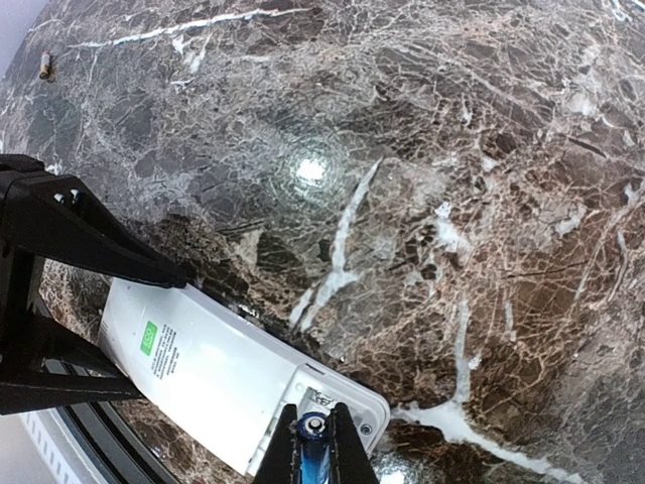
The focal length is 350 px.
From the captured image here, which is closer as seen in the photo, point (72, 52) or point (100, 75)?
point (100, 75)

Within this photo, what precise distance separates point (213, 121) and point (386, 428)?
0.157m

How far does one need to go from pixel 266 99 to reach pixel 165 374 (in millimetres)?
130

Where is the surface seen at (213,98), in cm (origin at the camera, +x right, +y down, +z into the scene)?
(-5.1, -7.4, 16.2)

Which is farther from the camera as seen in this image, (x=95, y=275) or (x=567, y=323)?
(x=95, y=275)

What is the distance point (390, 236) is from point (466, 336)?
45 mm

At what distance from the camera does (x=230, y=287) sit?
0.468 ft

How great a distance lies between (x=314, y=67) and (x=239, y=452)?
16.5 cm

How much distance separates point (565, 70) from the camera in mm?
105

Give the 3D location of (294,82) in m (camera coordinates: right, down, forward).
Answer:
(-0.008, -0.074, 0.147)

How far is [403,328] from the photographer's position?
0.383ft

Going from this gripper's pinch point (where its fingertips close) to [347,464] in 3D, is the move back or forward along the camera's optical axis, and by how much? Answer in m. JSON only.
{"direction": "back", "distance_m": 0.031}

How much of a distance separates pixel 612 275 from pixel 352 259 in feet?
0.328

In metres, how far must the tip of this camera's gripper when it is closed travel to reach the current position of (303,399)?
0.017

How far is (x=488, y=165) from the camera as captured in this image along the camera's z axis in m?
0.114

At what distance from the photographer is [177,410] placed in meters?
0.125

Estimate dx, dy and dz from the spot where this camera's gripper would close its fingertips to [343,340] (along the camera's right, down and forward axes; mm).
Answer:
(11, -16, 30)

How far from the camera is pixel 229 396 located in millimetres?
117

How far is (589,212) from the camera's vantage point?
98 millimetres

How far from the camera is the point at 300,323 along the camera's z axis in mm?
130

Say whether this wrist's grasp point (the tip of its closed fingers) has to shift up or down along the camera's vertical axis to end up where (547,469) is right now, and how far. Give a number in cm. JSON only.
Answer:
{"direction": "down", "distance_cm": 3.2}

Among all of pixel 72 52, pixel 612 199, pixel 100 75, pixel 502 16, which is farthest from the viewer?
pixel 72 52

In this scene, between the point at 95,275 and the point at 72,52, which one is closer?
the point at 95,275

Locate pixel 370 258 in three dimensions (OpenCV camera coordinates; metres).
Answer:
(0.021, 0.006, 0.124)

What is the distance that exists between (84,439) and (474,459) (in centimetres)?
22.7

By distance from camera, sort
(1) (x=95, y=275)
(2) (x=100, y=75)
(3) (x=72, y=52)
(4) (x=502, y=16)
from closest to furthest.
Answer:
(4) (x=502, y=16) → (1) (x=95, y=275) → (2) (x=100, y=75) → (3) (x=72, y=52)

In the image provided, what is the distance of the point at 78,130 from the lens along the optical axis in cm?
20.9
